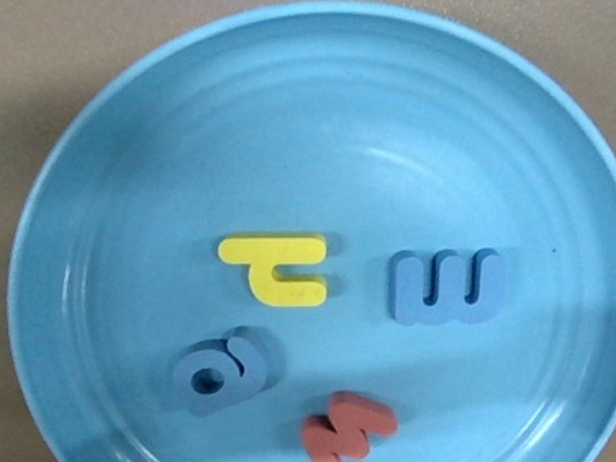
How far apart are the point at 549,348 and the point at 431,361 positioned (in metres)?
0.04

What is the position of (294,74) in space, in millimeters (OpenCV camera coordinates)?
(-4, -45, 190)

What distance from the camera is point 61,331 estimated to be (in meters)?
0.20

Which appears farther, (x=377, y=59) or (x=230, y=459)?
(x=230, y=459)

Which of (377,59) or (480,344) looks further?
(480,344)

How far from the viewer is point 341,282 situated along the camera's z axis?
21.0cm

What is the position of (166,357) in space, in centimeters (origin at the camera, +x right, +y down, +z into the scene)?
(-4.8, 4.4, 21.7)

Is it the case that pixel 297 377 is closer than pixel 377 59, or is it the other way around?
pixel 377 59

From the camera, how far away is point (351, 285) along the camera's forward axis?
210 millimetres

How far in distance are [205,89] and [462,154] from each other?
0.261ft

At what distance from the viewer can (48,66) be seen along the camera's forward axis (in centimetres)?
19.8

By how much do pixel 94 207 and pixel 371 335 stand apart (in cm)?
9.7

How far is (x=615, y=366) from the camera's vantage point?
19.9 cm

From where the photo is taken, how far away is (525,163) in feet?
0.64

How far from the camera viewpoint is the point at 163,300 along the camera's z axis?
0.21m

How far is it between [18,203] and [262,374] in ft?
0.31

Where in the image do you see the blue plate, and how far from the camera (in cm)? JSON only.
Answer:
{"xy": [74, 230], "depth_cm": 19.6}

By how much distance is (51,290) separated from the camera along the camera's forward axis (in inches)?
7.77
